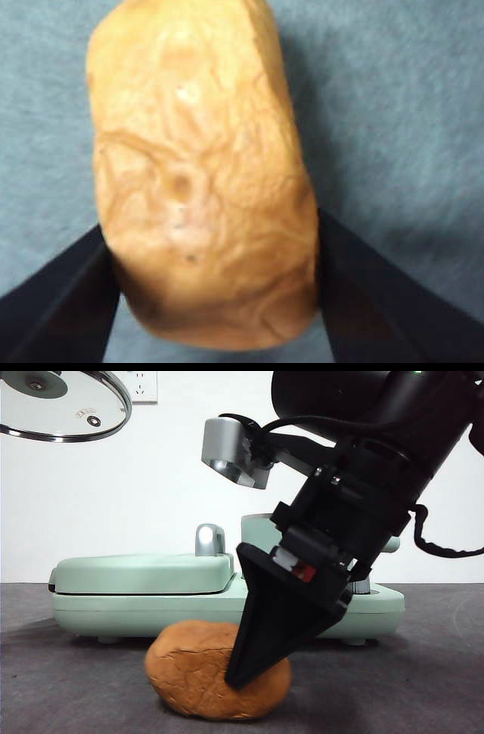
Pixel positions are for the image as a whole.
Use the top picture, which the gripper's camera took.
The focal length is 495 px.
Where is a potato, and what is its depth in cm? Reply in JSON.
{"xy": [197, 166], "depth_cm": 9.3}
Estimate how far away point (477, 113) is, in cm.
15.0
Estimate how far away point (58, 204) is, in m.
0.15
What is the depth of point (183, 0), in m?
0.11
